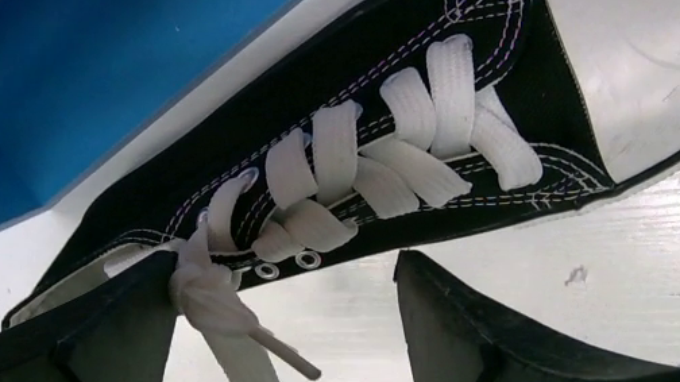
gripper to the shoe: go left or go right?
Right.
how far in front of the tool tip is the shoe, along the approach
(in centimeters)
Around 2.6 centimetres.
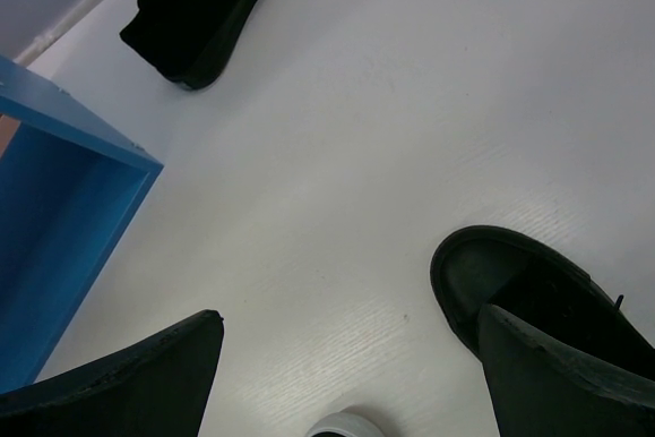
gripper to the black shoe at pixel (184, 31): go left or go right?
Left.
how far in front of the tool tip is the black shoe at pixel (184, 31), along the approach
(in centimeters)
Around 31.6 centimetres.
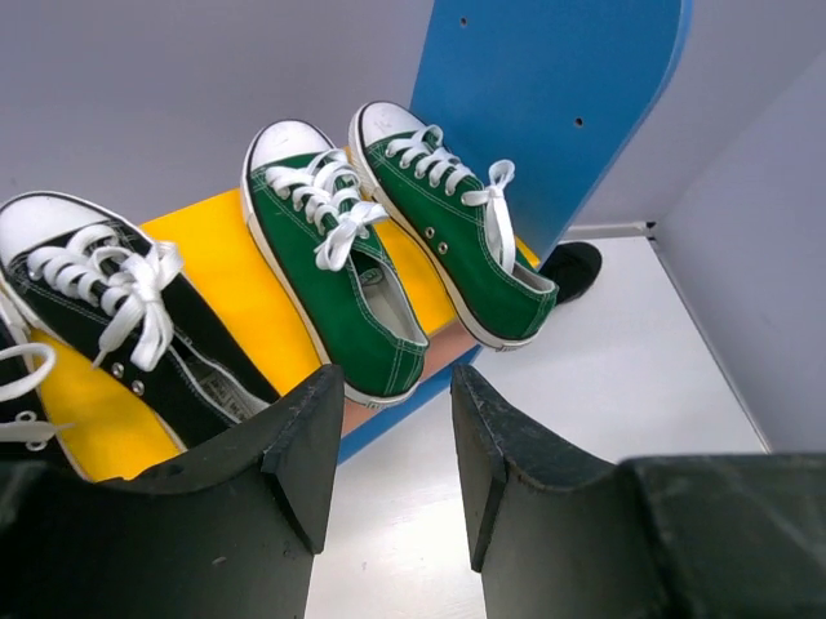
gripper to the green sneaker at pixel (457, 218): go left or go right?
Right.
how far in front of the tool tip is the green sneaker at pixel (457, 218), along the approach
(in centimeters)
Around 21.6 centimetres.
